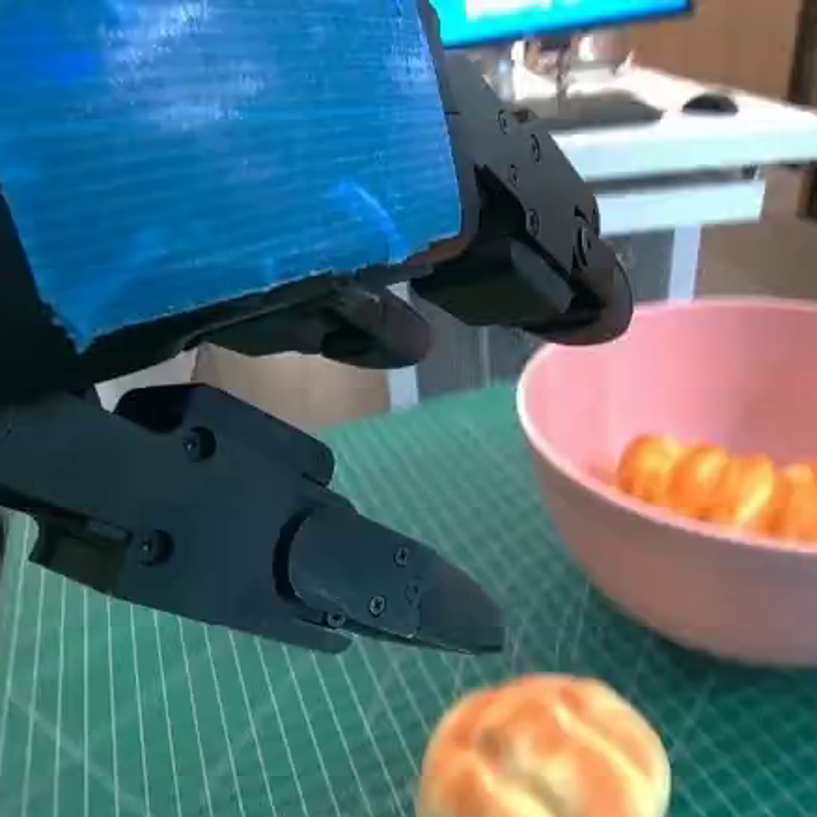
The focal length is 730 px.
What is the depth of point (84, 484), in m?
0.073
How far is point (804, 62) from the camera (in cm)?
278.9
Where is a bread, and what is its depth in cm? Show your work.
Location: (545, 784)
Edges: (420, 785), (670, 785)
Span in the image = 670 - 420 = 250 px
Actual span ~ 7.4 cm
Distance = focal length * actual span / span in the image = 730 * 7.4 / 250 = 21.6 cm
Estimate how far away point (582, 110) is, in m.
1.062
